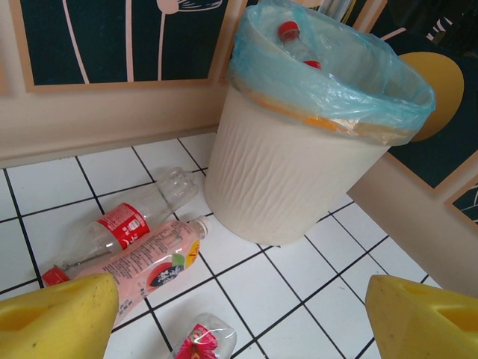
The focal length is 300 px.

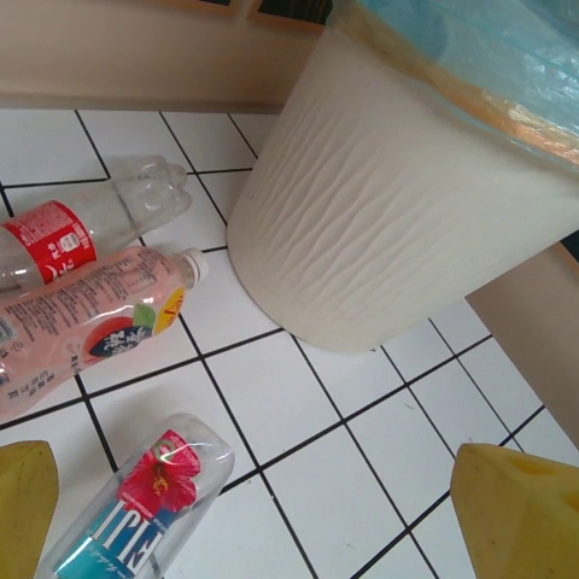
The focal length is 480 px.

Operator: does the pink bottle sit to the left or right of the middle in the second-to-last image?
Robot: left
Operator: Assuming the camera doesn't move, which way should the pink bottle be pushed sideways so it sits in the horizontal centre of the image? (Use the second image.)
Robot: right
